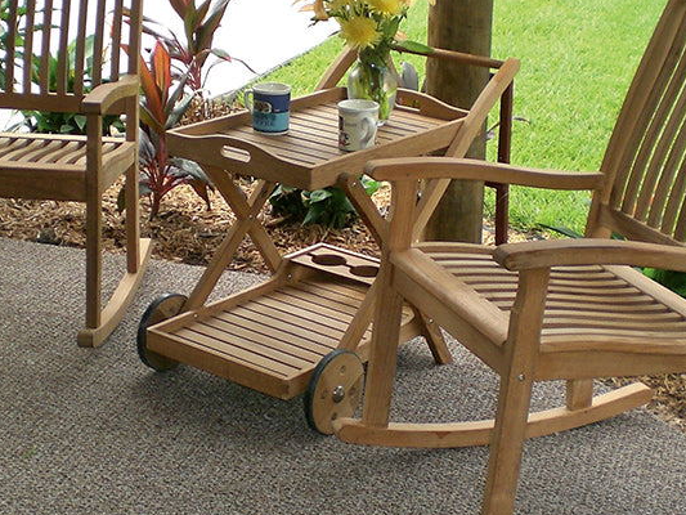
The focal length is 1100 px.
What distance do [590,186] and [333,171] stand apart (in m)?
0.56

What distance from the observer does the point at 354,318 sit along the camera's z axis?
2.55m

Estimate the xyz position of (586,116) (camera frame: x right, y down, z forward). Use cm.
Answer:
(106, -61, 478)

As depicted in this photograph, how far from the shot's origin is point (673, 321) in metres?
2.19

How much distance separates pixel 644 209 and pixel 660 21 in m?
0.41

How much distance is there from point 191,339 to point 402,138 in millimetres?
700

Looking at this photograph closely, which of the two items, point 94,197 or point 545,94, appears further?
point 545,94

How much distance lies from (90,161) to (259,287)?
55cm

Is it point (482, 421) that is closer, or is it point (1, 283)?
point (482, 421)

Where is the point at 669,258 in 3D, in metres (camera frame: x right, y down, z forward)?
(0.58, 0.00, 1.95)

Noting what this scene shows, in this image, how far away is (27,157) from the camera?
2.91 metres

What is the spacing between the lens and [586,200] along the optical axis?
4058mm

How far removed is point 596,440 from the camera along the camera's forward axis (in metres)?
2.56

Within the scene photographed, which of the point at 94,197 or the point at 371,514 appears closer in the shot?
the point at 371,514

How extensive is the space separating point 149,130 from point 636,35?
10.8 feet

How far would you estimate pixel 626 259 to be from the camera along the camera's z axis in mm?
1941

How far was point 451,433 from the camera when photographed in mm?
2472

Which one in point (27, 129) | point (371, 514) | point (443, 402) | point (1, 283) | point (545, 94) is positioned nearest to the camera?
point (371, 514)

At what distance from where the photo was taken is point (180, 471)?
7.77 ft

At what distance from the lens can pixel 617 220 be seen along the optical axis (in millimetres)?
2421

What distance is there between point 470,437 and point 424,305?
410 mm

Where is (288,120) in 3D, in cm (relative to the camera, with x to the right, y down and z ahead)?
(-13, -34, 267)

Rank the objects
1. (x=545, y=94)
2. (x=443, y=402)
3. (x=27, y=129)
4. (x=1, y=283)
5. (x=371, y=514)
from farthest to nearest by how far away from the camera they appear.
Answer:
(x=545, y=94), (x=27, y=129), (x=1, y=283), (x=443, y=402), (x=371, y=514)
